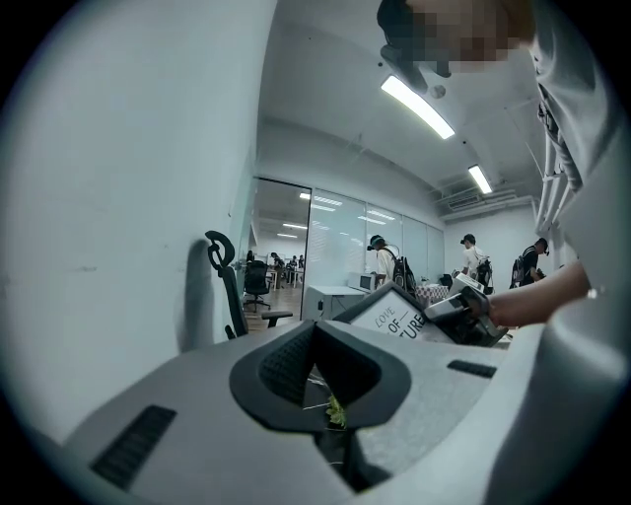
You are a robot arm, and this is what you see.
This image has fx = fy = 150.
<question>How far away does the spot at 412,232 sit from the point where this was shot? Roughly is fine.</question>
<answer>The camera is 3.1 m from the spot at 412,232.</answer>
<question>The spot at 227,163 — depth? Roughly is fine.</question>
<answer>Maybe 0.8 m.</answer>
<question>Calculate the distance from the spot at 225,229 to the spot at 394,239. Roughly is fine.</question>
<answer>3.0 m or so.</answer>
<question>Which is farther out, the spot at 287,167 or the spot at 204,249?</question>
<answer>The spot at 287,167 is the more distant one.</answer>
